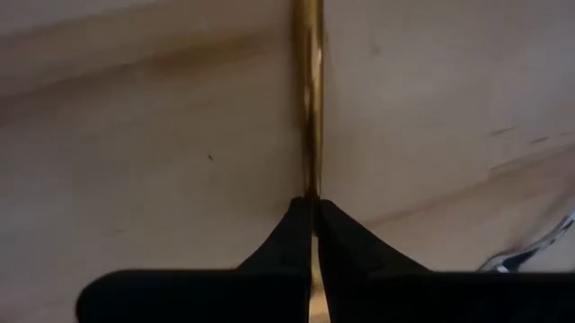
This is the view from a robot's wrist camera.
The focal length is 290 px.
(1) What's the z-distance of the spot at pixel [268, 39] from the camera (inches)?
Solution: 3.5 inches
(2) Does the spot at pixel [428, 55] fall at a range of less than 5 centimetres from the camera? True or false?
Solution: false
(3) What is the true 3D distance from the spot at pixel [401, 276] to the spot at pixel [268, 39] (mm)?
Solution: 76 millimetres
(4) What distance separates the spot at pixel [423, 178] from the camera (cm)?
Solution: 12.3 centimetres
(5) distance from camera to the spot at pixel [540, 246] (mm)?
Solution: 159 millimetres
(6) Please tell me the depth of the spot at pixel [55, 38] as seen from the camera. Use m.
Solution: 0.076 metres
